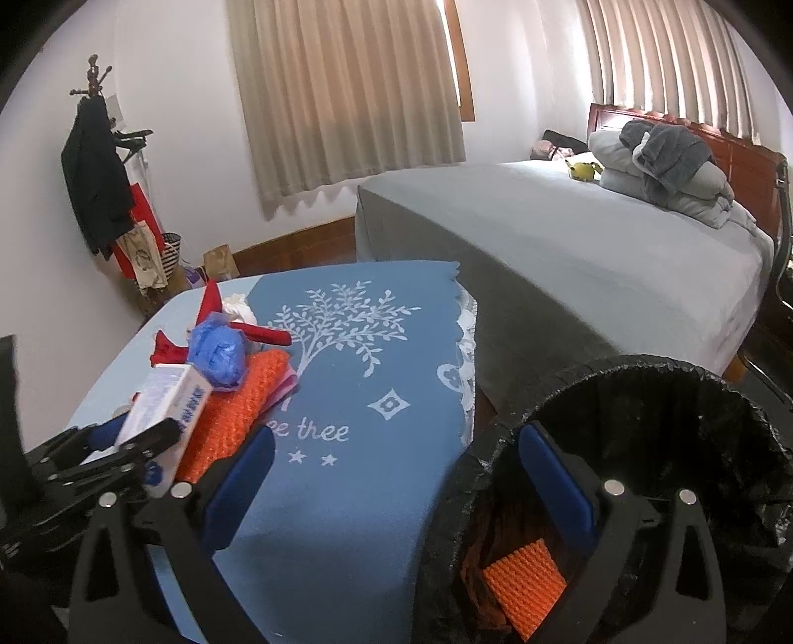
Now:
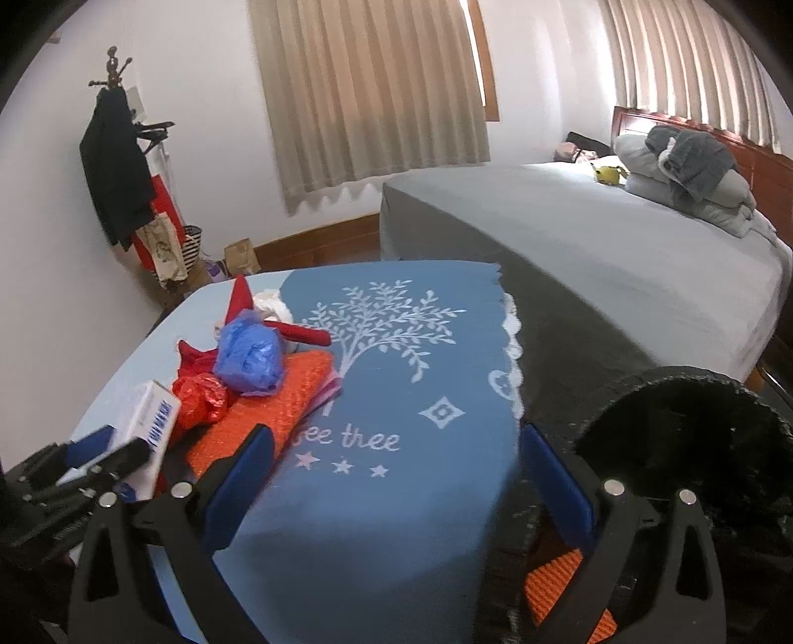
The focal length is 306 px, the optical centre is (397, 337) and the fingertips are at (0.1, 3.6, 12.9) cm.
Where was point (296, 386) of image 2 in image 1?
[255, 382]
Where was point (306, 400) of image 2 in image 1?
[264, 395]
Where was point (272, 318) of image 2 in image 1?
[238, 320]
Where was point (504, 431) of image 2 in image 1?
[450, 422]
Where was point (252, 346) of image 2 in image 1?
[217, 345]
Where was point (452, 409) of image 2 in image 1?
[399, 402]
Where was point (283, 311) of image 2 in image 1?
[247, 314]
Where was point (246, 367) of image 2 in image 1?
[212, 365]
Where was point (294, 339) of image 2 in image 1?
[258, 340]
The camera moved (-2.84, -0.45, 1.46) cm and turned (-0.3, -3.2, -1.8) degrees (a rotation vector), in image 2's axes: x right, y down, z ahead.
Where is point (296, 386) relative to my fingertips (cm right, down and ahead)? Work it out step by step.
Match in image 1: (255, 382)
Lens distortion: too large to triangulate
Estimated depth ≈ 22.4 cm
Right of the camera ≈ -7.8 cm
Down from the camera ≈ 3.7 cm
From the fingertips = (right, down, depth) - fingertips = (-7.8, 3.7, 22.4) - (0.1, 3.6, 12.9) = (-7.9, 0.1, 9.5) cm
Would closing now pinch that exact spot? no
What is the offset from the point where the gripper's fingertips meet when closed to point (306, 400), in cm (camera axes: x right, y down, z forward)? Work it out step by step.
Match in image 1: (264, 395)
Lens distortion: too large to triangulate
Estimated depth ≈ 22.1 cm
Right of the camera ≈ -6.9 cm
Down from the camera ≈ 4.7 cm
From the fingertips = (right, down, depth) - fingertips = (-6.9, 4.7, 22.1) - (0.1, 3.6, 12.9) = (-7.0, 1.1, 9.2) cm
Would closing now pinch that exact spot? no
